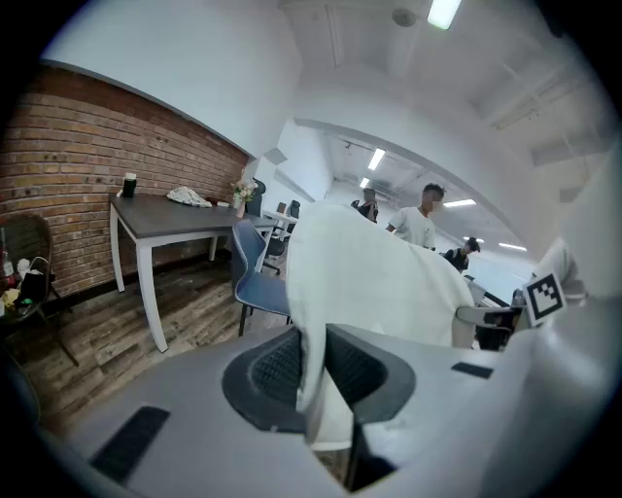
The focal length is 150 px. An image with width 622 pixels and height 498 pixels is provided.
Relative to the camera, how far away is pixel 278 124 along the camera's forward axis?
1.478m

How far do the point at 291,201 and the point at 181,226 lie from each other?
322.8cm

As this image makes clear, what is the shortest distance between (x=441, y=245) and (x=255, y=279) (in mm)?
7177

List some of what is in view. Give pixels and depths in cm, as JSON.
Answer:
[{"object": "chair", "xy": [258, 276], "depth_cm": 103.9}]

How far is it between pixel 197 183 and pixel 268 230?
0.879m

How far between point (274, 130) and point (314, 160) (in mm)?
2184

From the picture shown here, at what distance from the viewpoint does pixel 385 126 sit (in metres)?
1.346

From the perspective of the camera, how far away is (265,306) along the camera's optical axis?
0.779m

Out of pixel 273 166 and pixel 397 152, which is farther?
pixel 273 166

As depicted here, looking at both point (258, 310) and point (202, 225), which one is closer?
point (202, 225)

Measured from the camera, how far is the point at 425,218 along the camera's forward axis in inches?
48.53

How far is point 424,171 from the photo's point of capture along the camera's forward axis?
10.586 feet

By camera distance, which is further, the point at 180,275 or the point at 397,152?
the point at 397,152

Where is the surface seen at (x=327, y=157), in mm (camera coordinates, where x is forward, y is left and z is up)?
(4229, -431, 3021)

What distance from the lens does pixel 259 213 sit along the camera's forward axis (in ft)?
6.167

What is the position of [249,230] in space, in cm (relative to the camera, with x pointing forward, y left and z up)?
(88.1, 41.1, 13.1)

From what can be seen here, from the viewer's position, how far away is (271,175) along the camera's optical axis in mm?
2001

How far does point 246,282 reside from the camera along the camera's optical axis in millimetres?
906
